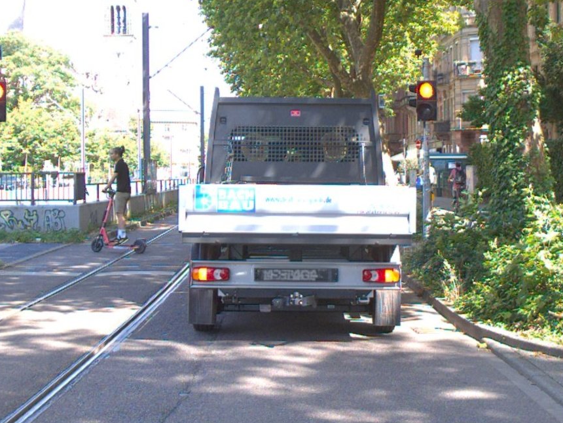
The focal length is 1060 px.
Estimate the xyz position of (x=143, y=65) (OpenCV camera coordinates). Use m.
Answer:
(-5.04, -5.09, 38.66)

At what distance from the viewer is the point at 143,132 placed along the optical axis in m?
38.4

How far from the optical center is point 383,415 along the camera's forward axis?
6.83 m

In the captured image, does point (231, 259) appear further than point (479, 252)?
No

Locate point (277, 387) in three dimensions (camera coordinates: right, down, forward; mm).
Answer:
(-30, 1209, 7676)

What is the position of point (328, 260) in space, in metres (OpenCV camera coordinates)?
(0.47, 0.46, 10.48)

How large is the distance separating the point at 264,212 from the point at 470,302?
292cm

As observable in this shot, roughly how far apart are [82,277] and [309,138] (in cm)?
560

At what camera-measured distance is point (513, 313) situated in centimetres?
1007

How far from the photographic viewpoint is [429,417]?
6802 millimetres

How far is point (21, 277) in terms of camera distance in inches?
626

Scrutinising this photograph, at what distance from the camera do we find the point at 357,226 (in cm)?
918

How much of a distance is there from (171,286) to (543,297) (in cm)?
628

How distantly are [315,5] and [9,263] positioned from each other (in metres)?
17.4

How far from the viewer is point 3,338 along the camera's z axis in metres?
9.92

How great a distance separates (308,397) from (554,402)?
1.68 metres

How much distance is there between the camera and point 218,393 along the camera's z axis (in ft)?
24.5

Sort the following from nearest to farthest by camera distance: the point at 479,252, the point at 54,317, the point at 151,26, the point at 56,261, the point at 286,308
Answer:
the point at 286,308
the point at 54,317
the point at 479,252
the point at 56,261
the point at 151,26

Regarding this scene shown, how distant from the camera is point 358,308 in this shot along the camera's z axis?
10478 millimetres

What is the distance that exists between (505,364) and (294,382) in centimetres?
190

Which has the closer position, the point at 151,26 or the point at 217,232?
the point at 217,232

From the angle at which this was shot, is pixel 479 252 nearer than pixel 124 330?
No

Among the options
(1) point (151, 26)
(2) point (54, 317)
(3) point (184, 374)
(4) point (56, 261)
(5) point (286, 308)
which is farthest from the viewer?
(1) point (151, 26)
